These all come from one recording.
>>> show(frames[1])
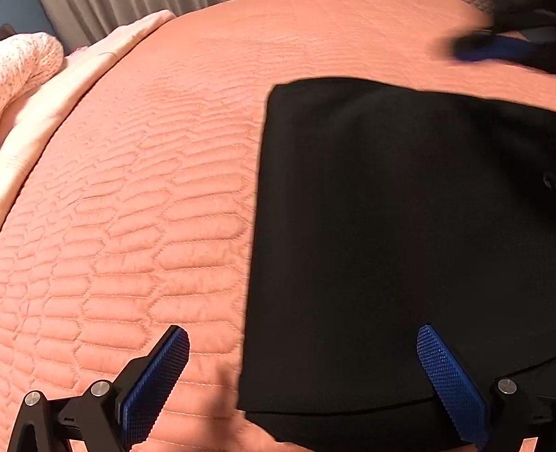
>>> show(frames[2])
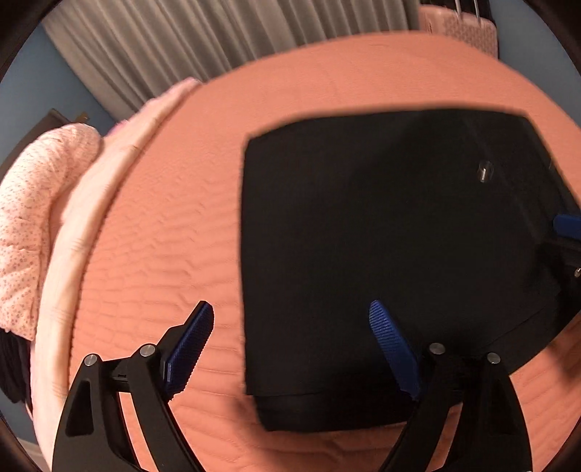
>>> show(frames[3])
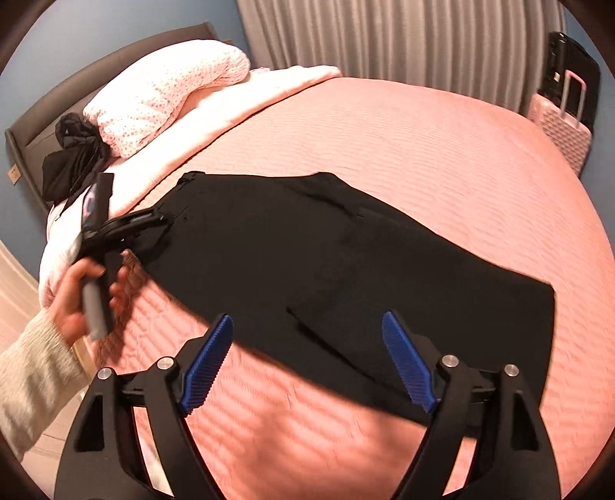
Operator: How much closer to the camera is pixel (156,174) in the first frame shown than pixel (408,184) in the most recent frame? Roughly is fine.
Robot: 13 cm.
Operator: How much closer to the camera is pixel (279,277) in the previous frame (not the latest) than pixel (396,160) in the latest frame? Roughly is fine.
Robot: 24 cm.
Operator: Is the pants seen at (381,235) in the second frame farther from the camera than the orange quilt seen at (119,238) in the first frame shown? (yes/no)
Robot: No.
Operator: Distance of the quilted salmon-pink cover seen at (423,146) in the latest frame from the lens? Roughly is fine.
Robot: 45 cm.
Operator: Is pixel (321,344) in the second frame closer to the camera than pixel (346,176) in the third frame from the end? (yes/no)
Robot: Yes.
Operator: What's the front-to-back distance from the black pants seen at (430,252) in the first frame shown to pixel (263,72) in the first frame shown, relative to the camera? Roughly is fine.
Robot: 19 cm.
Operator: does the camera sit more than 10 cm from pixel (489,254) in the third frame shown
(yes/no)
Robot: Yes.
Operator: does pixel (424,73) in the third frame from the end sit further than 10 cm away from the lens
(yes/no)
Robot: Yes.
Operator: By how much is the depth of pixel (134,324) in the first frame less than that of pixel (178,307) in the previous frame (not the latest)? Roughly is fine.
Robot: 4 cm.
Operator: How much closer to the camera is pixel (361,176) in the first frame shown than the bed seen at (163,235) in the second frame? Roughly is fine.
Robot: 9 cm.
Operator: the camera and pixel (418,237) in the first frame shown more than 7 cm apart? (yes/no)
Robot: Yes.
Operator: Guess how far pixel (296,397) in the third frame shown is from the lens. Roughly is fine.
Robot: 20 cm.
